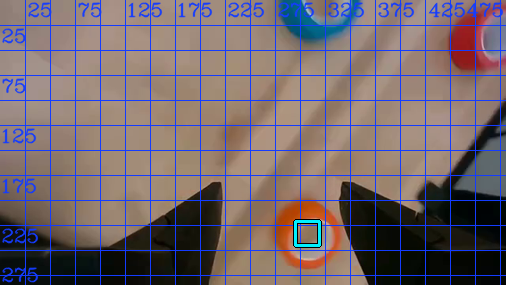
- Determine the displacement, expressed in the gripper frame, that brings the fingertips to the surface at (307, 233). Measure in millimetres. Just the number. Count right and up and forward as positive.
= 42, -112, 111
